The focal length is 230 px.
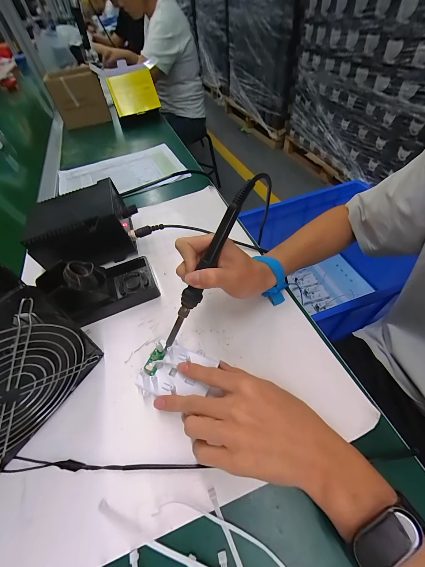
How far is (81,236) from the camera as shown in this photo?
0.341 m

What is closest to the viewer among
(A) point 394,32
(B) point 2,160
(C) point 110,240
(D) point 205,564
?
(D) point 205,564

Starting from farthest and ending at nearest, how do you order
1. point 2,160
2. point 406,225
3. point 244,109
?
point 244,109, point 2,160, point 406,225

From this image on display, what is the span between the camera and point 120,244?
37.0 cm

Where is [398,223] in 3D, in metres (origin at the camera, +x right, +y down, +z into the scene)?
(0.246, -0.080, 0.305)

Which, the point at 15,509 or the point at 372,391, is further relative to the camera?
the point at 372,391

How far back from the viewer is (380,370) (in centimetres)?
37.7

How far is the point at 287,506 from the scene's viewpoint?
0.658ft

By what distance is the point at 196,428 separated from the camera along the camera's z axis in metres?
0.200

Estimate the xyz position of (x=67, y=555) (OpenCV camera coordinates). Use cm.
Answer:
(-11.8, 22.1, 18.8)

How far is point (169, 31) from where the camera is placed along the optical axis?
0.871 meters

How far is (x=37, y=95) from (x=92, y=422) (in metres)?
2.279

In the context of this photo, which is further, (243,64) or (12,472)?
(243,64)

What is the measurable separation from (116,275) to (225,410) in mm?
264

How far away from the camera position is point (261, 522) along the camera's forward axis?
196 mm

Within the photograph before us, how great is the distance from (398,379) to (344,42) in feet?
4.699

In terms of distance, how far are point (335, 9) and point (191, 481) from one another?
166.5 cm

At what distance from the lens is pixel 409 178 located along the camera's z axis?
285 mm

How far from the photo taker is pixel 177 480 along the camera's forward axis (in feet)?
0.705

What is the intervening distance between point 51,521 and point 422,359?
1.578 feet

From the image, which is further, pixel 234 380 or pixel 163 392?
pixel 163 392

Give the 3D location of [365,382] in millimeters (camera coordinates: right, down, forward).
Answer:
(251, 162, 378)

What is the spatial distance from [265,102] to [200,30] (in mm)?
665
